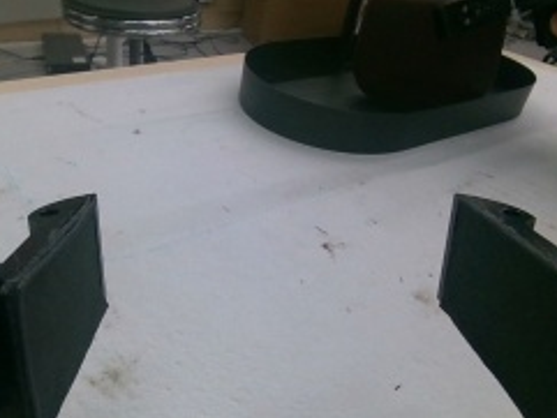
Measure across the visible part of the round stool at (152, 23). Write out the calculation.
Actual span ≈ 27.0 cm
Endpoints: (72, 23), (197, 23)
Span in the image = 197 − 72 = 125 px
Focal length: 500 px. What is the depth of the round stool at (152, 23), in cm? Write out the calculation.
Distance = focal length × actual span ÷ span in the image = 500 × 27.0 ÷ 125 = 108.0 cm
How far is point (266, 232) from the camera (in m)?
0.26
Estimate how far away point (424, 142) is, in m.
0.37
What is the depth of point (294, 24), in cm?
258.6
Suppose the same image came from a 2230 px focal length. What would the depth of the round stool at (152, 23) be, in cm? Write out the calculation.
Distance = focal length × actual span ÷ span in the image = 2230 × 27.0 ÷ 125 = 481.7 cm
